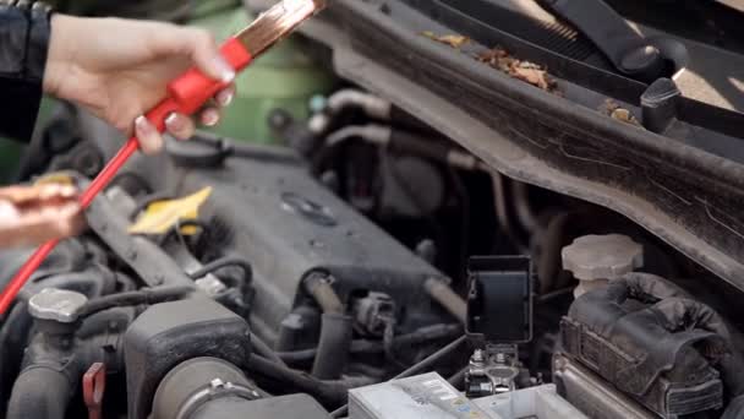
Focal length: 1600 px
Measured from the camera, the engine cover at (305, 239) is 1.75 m away.
